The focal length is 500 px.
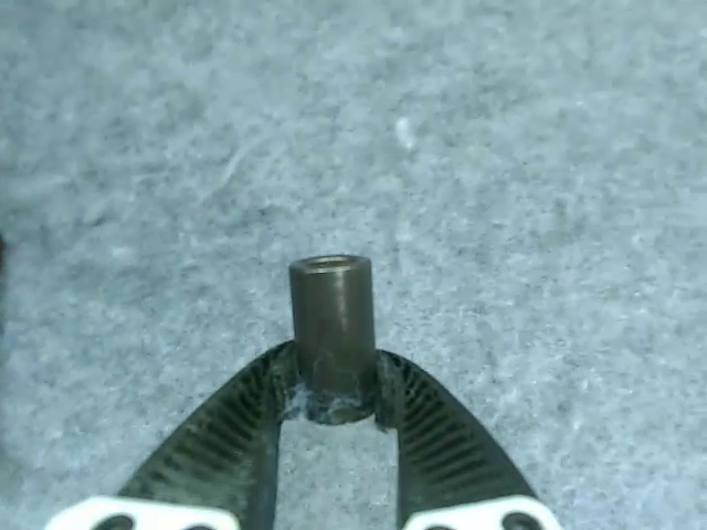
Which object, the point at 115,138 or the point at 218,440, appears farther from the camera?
the point at 115,138

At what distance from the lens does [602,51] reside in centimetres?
14.7

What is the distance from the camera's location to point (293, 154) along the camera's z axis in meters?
0.154

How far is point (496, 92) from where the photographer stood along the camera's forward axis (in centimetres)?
14.9

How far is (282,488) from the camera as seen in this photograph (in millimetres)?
163

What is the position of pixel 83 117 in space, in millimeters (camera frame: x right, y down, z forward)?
(-88, -46, 156)

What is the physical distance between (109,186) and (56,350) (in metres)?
0.057

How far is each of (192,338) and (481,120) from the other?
113 millimetres

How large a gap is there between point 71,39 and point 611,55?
16.4 cm

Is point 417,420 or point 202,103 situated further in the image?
point 202,103

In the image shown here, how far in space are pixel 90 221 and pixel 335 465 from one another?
0.363 ft

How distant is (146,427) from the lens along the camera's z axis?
16.3cm

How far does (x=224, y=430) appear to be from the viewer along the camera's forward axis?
91mm

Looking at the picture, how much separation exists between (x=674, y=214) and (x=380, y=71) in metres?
0.098

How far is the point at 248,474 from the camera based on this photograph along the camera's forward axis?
3.29 inches

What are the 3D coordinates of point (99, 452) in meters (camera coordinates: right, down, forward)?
(-0.088, 0.062, 0.165)

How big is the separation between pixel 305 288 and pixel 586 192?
0.097 meters

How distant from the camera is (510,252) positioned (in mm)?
154

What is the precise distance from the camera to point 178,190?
0.156 m

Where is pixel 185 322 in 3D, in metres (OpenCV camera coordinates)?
(-0.058, 0.018, 0.160)
